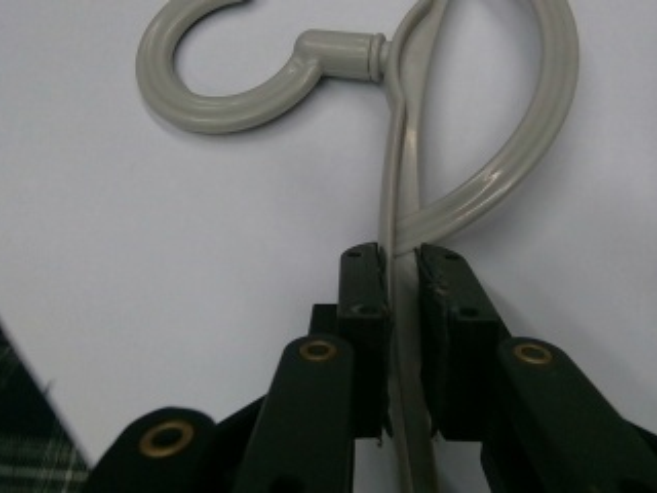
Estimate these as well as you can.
What depth would a depth sensor at the camera report for the point at (249, 210)?
Answer:
approximately 12.9 centimeters
Range to the point at (292, 62)?
Answer:
approximately 13.6 centimeters
How far does the camera sit from the point at (276, 220)?
Answer:
approximately 12.7 centimeters
What's the z-distance of the point at (111, 83) from the camera?
Answer:
approximately 15.1 centimeters
